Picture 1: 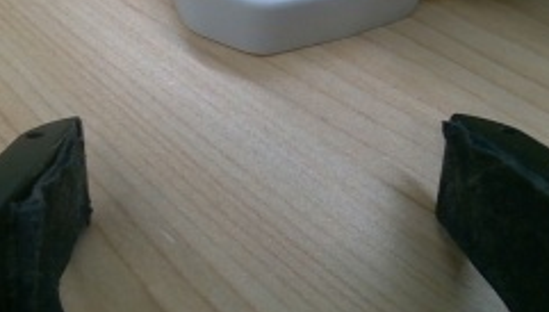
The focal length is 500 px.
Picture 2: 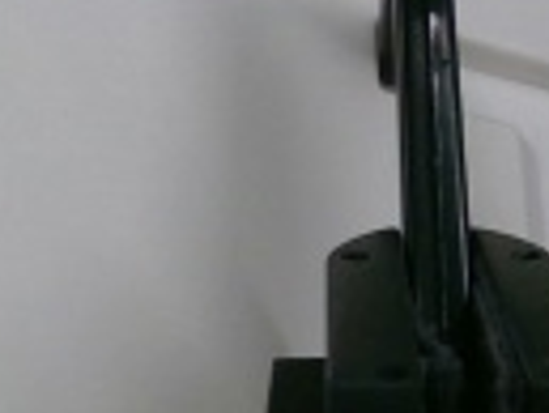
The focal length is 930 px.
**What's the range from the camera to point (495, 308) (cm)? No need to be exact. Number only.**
9

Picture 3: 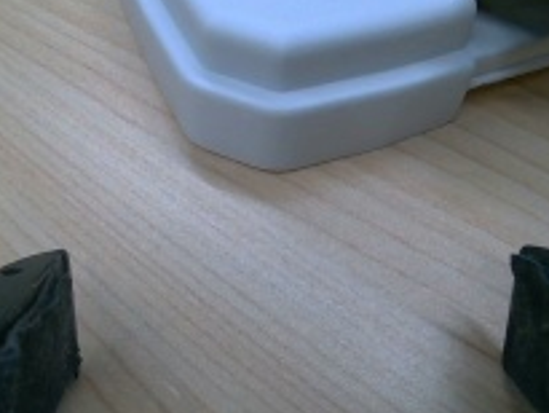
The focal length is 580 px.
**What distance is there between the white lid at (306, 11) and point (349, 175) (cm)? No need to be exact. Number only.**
3

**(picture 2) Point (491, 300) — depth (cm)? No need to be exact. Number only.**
9

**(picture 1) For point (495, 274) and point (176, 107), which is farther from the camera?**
point (176, 107)

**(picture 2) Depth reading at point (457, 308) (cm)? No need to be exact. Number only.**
10

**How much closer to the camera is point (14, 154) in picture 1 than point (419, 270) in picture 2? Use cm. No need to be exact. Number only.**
3

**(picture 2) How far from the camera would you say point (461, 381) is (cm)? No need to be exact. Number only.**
9

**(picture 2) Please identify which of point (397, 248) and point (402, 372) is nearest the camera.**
point (402, 372)

